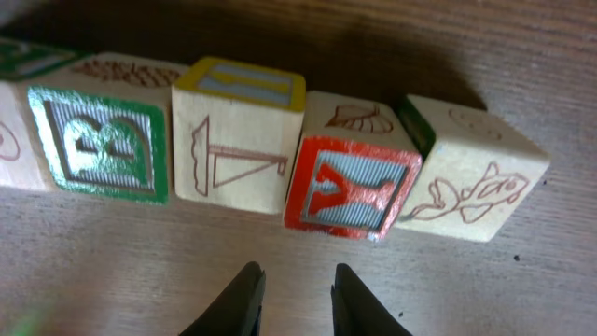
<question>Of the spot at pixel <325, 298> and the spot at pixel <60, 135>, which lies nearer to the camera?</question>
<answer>spot at pixel <60, 135></answer>
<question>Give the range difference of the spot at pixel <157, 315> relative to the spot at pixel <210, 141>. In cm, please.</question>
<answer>9.3</answer>
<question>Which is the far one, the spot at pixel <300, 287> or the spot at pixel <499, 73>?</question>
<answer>spot at pixel <300, 287></answer>
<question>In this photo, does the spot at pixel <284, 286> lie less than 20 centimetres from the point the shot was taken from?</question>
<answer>Yes.</answer>
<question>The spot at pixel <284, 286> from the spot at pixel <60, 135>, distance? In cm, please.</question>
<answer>11.3</answer>
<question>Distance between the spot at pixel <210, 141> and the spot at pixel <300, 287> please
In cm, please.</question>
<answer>10.3</answer>
